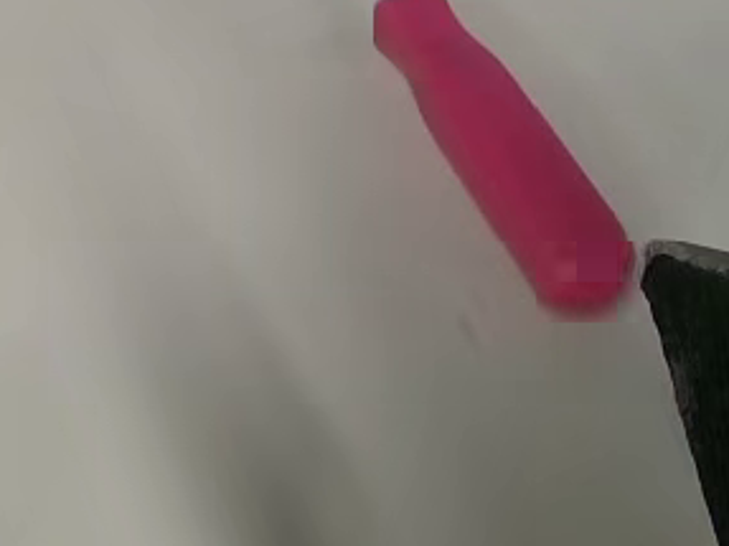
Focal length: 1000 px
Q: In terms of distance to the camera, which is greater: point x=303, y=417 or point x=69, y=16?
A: Point x=69, y=16.
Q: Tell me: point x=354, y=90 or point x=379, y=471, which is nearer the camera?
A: Point x=379, y=471.
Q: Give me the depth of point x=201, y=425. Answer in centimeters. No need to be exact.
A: 20 centimeters.
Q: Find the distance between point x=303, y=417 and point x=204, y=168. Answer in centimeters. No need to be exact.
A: 6 centimeters.
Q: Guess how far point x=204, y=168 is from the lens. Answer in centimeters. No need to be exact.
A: 23 centimeters.
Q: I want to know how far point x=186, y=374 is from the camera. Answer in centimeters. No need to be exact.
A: 21 centimeters.
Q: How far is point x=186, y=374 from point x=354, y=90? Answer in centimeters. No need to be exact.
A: 8 centimeters.
